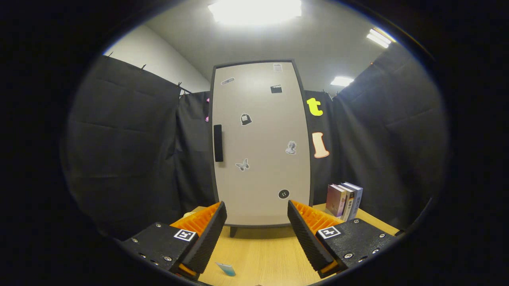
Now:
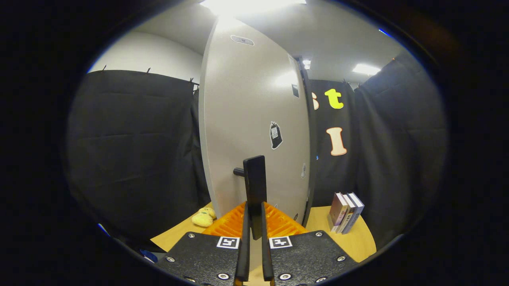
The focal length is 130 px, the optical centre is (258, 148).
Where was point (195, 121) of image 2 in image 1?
[177, 127]
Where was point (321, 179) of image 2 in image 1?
hidden
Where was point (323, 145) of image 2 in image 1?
hidden
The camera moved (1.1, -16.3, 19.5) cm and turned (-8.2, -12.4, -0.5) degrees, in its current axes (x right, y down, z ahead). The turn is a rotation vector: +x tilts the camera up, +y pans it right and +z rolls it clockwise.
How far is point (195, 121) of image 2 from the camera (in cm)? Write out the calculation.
In image 1: (177, 127)
Lens distortion: too large to triangulate
Estimated depth ≈ 120.5 cm
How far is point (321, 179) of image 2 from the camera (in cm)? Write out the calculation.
In image 1: hidden, so can't triangulate
Estimated depth ≈ 115.7 cm
